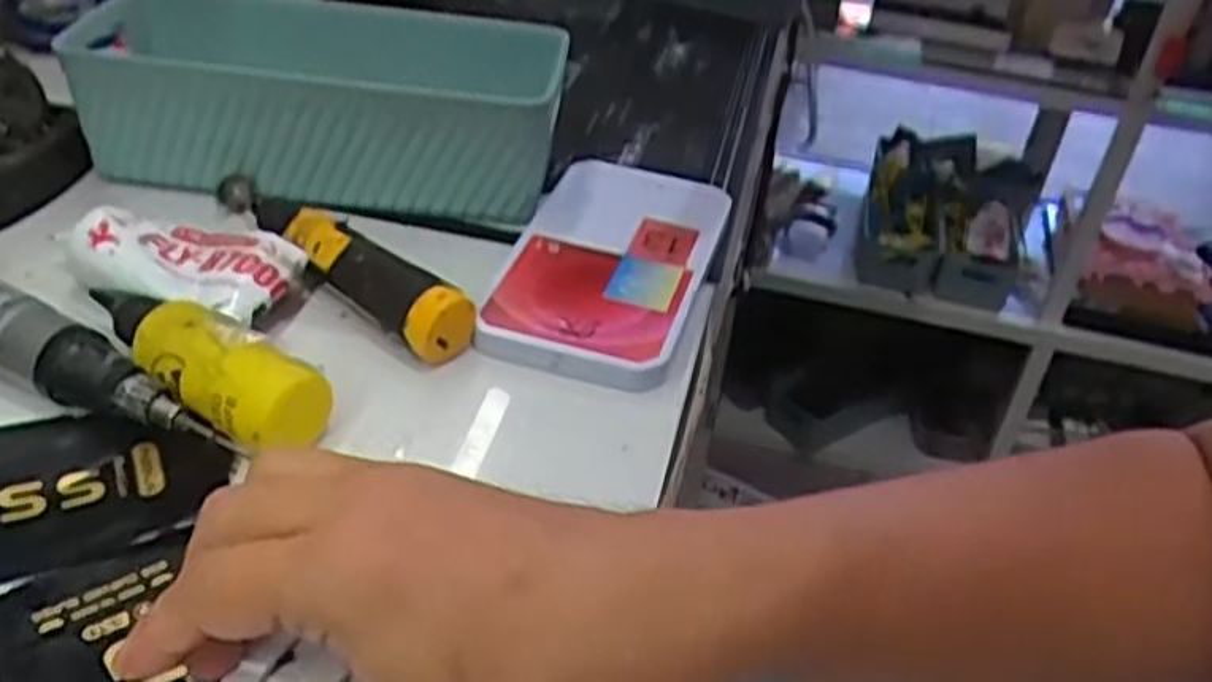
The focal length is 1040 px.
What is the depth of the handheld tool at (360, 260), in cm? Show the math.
Opposite edges: (234, 173), (463, 352)
Real size across the line of sight ≈ 13.3 cm
Size in pixels = sqrt((463 - 234)^2 + (352 - 173)^2) = 291 px
Depth = focal length * real size / size in pixels = 1040 * 13.3 / 291 = 47.5 cm
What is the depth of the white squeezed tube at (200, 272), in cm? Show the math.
Opposite edges: (67, 233), (295, 287)
Real size across the line of sight ≈ 10.3 cm
Size in pixels = sqrt((295 - 67)^2 + (287 - 233)^2) = 234 px
Depth = focal length * real size / size in pixels = 1040 * 10.3 / 234 = 45.8 cm
